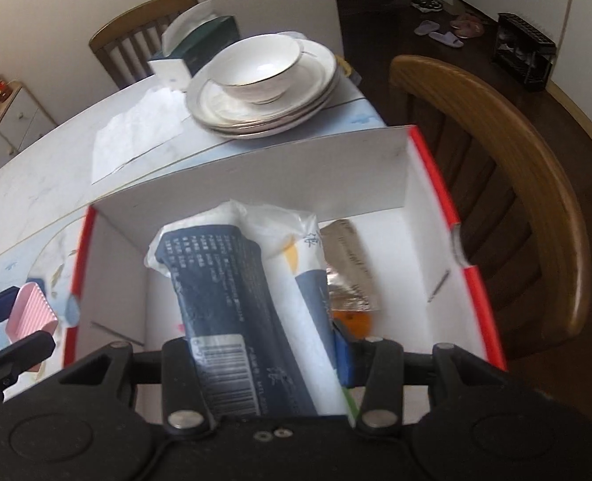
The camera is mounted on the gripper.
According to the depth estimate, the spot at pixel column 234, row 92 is 325 millimetres from the camera.
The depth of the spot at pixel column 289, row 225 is 125 millimetres.
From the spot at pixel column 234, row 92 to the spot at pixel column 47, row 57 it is 1096 millimetres.
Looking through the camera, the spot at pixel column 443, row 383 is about 72 millimetres away.
